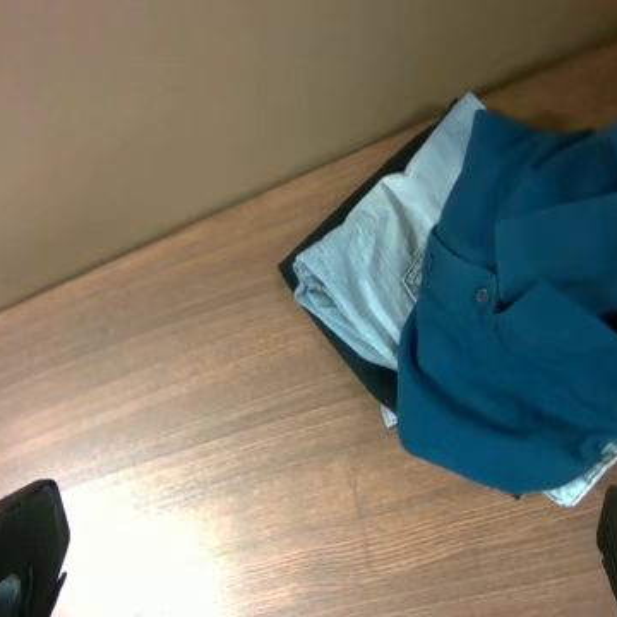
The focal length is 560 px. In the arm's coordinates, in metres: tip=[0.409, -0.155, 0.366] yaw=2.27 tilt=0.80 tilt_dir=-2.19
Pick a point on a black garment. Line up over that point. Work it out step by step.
Black garment: at (377, 376)
Where the gripper would land: (465, 507)
Offset right in the picture ≈ -0.062 m
Offset up in the picture ≈ 0.100 m
Picture right, in the arm's axes = (cos(yaw), sin(yaw)) = (cos(2.27), sin(2.27)) = (-0.644, 0.765)
Picture up, in the arm's axes = (-sin(yaw), cos(yaw)) = (-0.765, -0.644)
Move = offset right × picture right + offset up × picture up = -0.062 × (-0.644, 0.765) + 0.100 × (-0.765, -0.644) = (-0.037, -0.112) m
New position = tip + move = (0.409, -0.155) + (-0.037, -0.112) = (0.372, -0.267) m
Length of the move = √((-0.037)² + (-0.112)²) = 0.118 m
Lined up before moving (within 0.02 m)? 0.118 ≥ 0.02, so no
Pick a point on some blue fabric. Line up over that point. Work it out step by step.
Blue fabric: at (607, 275)
Where the gripper would land: (465, 507)
Offset right in the picture ≈ 0.097 m
Offset up in the picture ≈ 0.130 m
Picture right, in the arm's axes = (cos(yaw), sin(yaw)) = (cos(2.27), sin(2.27)) = (-0.644, 0.765)
Picture up, in the arm's axes = (-sin(yaw), cos(yaw)) = (-0.765, -0.644)
Move = offset right × picture right + offset up × picture up = 0.097 × (-0.644, 0.765) + 0.130 × (-0.765, -0.644) = (-0.162, -0.010) m
New position = tip + move = (0.409, -0.155) + (-0.162, -0.010) = (0.247, -0.165) m
Length of the move = √((-0.162)² + (-0.010)²) = 0.162 m
Lined up before moving (within 0.02 m)? 0.162 ≥ 0.02, so no
